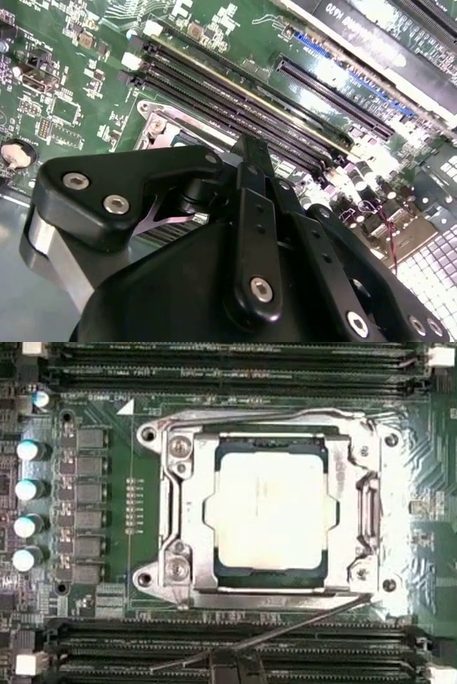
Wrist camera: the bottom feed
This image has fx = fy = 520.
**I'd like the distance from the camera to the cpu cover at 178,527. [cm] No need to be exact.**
about 19 cm

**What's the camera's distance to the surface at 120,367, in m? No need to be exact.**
about 0.19 m

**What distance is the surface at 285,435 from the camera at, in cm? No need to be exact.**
about 19 cm

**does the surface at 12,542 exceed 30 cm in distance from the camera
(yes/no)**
no

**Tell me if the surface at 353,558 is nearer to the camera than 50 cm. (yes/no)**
yes

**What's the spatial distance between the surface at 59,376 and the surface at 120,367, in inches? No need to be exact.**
about 1 in

